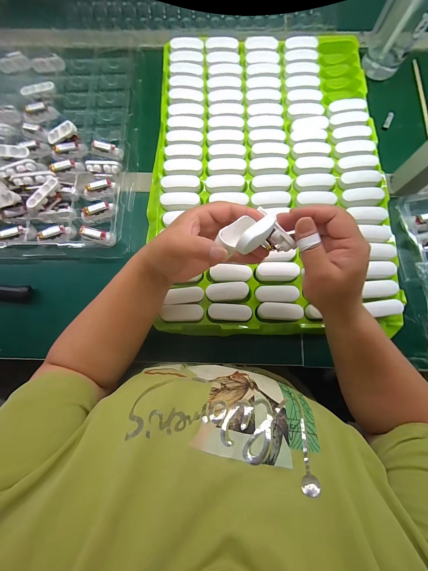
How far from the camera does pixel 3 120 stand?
0.456m

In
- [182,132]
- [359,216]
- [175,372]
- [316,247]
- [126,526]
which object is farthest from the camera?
[182,132]

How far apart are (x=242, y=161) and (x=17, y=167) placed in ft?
1.222

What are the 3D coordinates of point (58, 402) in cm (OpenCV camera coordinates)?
(-15.6, 11.8, 23.6)

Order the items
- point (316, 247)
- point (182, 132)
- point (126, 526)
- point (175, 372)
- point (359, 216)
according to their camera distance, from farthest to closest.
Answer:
point (182, 132), point (359, 216), point (175, 372), point (316, 247), point (126, 526)

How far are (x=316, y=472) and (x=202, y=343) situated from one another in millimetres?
379

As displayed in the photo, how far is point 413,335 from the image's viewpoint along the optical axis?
1.246 ft

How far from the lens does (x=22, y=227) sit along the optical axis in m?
0.395

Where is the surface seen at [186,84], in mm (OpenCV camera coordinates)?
(-53, -376, 441)

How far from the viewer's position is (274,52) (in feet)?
1.487

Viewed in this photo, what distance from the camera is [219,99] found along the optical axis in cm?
44.0

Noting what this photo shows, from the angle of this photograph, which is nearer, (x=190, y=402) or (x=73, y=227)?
(x=190, y=402)

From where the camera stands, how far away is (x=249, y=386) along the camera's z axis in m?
0.266

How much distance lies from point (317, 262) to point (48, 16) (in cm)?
73.8

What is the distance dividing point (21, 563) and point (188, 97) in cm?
58.9

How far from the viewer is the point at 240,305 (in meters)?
0.359

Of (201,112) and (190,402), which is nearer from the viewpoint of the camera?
(190,402)

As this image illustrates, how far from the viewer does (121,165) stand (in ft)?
1.380

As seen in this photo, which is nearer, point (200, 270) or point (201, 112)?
point (200, 270)

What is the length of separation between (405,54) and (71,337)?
0.733 m

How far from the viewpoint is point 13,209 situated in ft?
1.295

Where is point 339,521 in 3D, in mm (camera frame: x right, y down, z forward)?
(88, 166, 165)

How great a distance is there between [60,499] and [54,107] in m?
0.613
